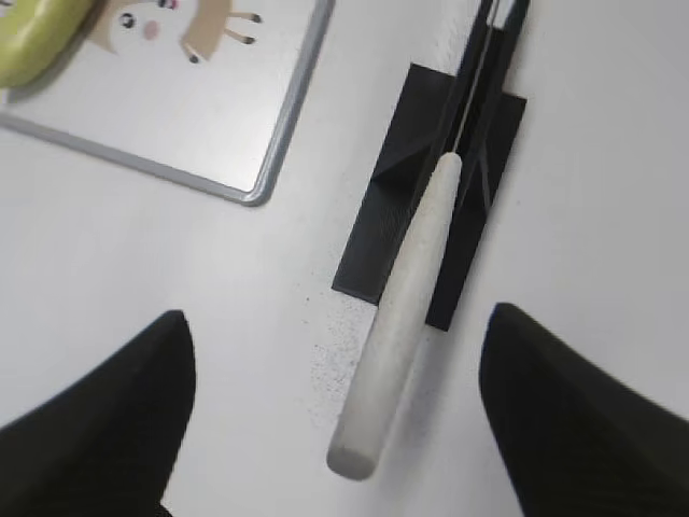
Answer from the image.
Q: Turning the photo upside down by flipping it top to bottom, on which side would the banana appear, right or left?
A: Left
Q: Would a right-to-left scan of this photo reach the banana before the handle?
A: No
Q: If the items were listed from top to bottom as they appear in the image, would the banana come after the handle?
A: No
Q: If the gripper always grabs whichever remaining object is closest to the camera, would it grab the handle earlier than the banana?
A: Yes
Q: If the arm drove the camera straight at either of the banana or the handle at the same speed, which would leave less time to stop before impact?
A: The handle
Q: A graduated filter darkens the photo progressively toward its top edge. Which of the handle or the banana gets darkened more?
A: The banana
